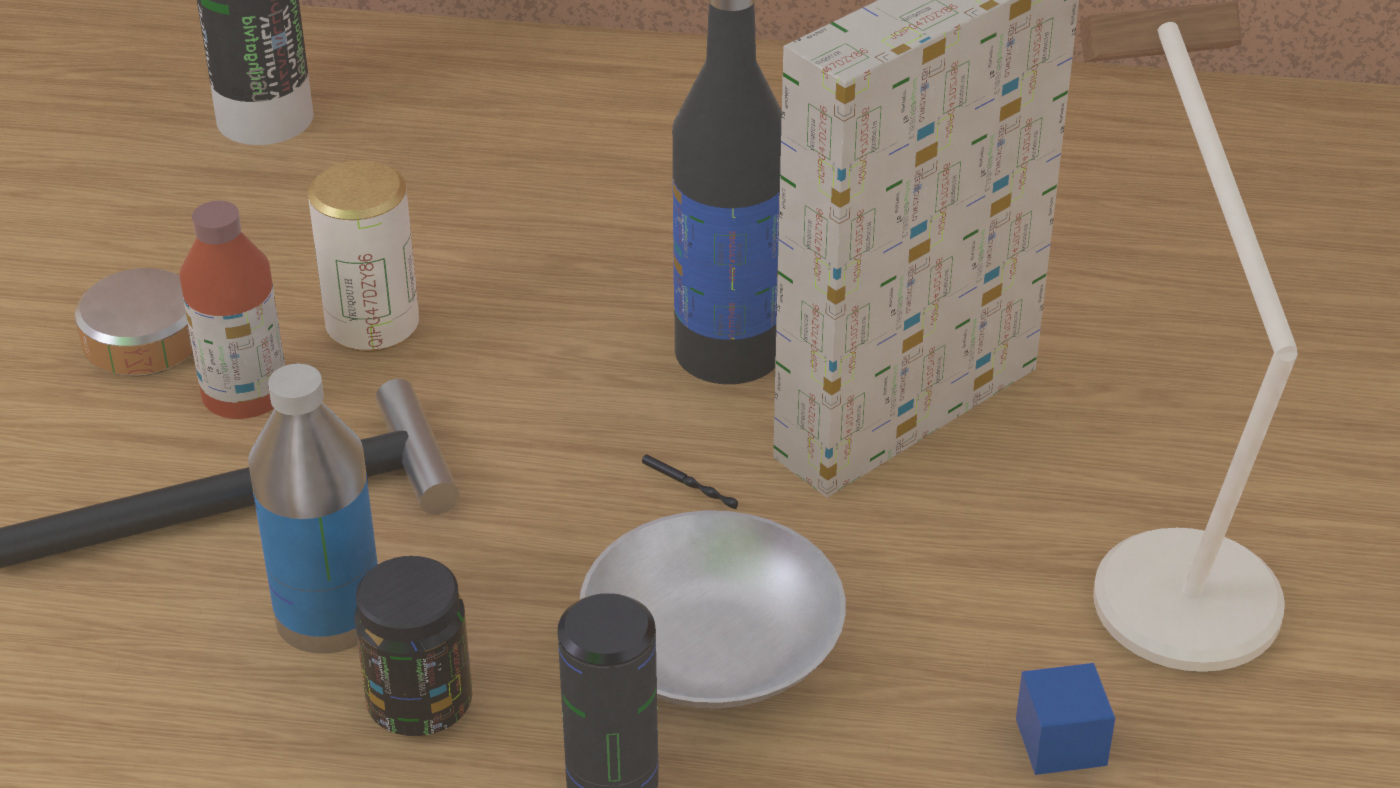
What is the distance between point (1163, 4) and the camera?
6.265 feet

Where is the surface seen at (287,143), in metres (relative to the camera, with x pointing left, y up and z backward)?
(0.321, 0.195, -1.869)

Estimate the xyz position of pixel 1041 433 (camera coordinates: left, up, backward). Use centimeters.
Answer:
(-22.9, -2.7, -161.1)

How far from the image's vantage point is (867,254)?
57.19 inches

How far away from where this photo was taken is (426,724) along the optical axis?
1396 millimetres

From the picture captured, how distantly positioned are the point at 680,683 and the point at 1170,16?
19.20 inches

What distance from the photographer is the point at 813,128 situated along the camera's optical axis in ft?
4.58

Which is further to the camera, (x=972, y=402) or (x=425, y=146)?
(x=425, y=146)

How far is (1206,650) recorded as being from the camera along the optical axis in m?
1.44

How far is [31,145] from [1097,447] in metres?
0.86

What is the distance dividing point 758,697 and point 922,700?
109 millimetres

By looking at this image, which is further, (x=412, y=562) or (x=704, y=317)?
(x=704, y=317)

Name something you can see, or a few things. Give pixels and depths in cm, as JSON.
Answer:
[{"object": "bottle", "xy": [311, 513], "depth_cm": 138.3}]

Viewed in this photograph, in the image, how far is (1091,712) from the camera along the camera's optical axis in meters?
1.36

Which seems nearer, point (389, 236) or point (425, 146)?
point (389, 236)

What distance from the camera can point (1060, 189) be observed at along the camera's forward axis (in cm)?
182.1

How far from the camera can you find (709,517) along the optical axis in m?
1.50

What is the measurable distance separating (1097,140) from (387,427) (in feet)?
2.05
